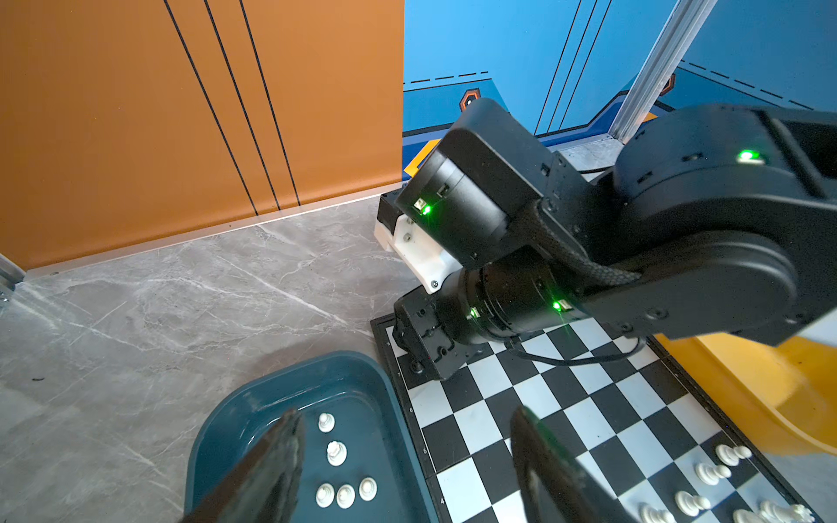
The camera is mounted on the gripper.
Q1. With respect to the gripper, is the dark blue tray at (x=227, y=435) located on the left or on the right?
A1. left

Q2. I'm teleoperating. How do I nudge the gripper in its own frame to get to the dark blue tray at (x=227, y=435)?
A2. 15.9cm to the left / 16.3cm down / 10.8cm forward

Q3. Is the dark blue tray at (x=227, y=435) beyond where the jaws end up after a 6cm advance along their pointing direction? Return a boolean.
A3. true

